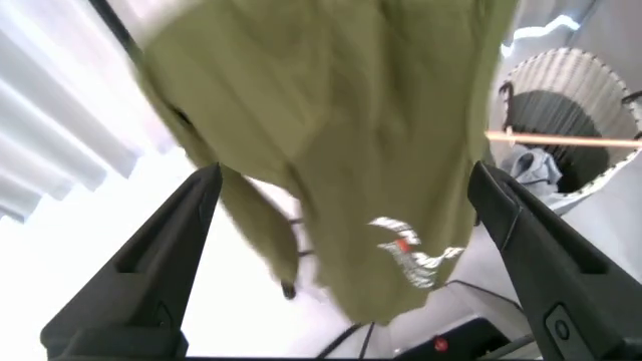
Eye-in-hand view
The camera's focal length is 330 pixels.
[request] Depth to pixel (114, 90), please. Use meters. A rough figure will do. Leave out the unit.
[reply] 1.2
[request] For this image, determine the depth of pixel (513, 314). Use meters. A rough figure will do. Leave out the unit.
[reply] 0.8
[request] Is pixel (62, 293) further back in the scene than pixel (22, 208)? Answer yes or no.
[reply] no
[request] What's the depth of pixel (98, 57) in this frame? Use meters. A rough figure will do. Leave out the unit.
[reply] 1.1
[request] Work out how far pixel (230, 262) is from the camera's viewpoint. Use meters. A rough figure will do. Leave out the unit.
[reply] 1.3
